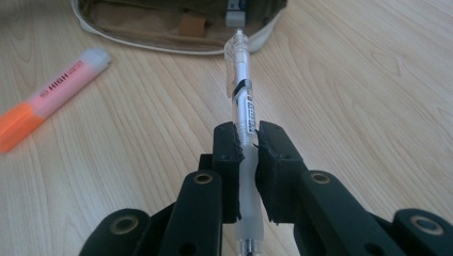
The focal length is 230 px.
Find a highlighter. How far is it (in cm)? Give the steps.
Location: (50, 98)
Opposite edges: (41, 88), (58, 108)
Span in the image = √((58 - 41)² + (108 - 88)²) = 26 px
True span ≈ 2.3 cm
Depth = focal length × true span / span in the image = 230 × 2.3 / 26 = 20.3 cm
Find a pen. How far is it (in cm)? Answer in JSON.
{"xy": [243, 90], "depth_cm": 10.7}
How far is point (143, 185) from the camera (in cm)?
17.3
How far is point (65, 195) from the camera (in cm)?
17.5
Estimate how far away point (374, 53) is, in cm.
20.6
